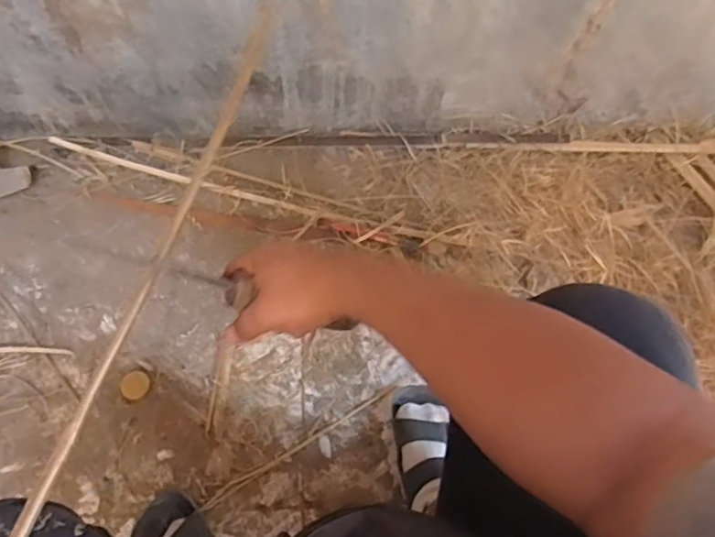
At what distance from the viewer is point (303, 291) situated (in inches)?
16.60

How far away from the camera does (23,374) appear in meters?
0.804

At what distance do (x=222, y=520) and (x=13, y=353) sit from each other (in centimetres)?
37.3

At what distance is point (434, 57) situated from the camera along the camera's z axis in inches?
33.79

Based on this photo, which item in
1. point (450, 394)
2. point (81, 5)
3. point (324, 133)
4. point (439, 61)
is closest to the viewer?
point (450, 394)

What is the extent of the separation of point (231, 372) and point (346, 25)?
50.8cm

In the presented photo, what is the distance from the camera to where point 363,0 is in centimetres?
76.8

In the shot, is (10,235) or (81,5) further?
(10,235)

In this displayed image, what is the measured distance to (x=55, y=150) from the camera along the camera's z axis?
0.963 metres

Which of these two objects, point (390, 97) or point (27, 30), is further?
point (390, 97)

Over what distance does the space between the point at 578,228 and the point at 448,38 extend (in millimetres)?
349

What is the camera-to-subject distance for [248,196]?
0.934 metres

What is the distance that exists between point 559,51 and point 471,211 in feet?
0.872

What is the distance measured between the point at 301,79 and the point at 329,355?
0.417 m

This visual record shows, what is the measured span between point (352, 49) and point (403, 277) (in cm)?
55.7

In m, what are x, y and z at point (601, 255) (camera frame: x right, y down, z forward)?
(0.368, -0.020, 0.883)

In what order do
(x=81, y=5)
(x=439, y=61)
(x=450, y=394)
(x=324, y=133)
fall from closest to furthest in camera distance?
(x=450, y=394), (x=81, y=5), (x=439, y=61), (x=324, y=133)

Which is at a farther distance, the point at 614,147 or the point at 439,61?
the point at 614,147

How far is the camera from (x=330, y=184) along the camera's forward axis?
3.180 ft

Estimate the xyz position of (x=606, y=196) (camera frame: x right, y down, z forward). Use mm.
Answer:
(407, -117, 954)

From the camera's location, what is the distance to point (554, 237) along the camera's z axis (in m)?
0.892

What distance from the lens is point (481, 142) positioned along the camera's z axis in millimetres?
977

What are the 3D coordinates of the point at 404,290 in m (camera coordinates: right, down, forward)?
(0.031, 0.015, 0.386)
